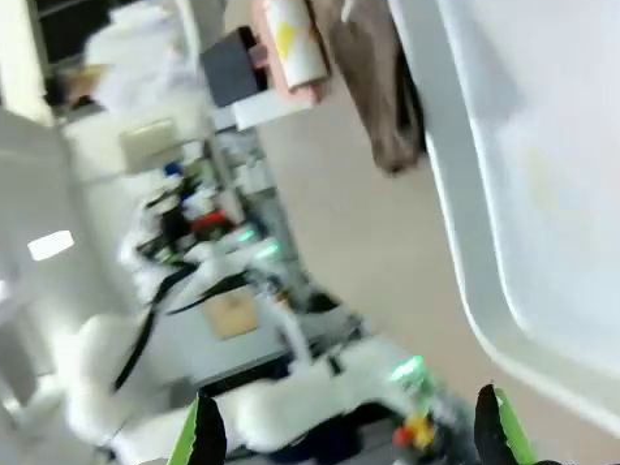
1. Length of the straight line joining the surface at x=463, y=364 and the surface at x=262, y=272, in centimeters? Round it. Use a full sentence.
The actual distance between the surface at x=463, y=364 and the surface at x=262, y=272 is close to 197 cm.
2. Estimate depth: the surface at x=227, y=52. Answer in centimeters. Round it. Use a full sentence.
Along the camera's viewing axis, the surface at x=227, y=52 is 54 cm out.
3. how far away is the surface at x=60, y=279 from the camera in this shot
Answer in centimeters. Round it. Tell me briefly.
The depth of the surface at x=60, y=279 is 409 cm.
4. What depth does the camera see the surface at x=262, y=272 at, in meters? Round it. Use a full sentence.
The z-distance from the camera to the surface at x=262, y=272 is 2.36 m.
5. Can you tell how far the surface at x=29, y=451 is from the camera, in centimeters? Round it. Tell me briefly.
The surface at x=29, y=451 sits 230 cm from the camera.
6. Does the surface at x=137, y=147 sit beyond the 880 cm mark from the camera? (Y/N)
N
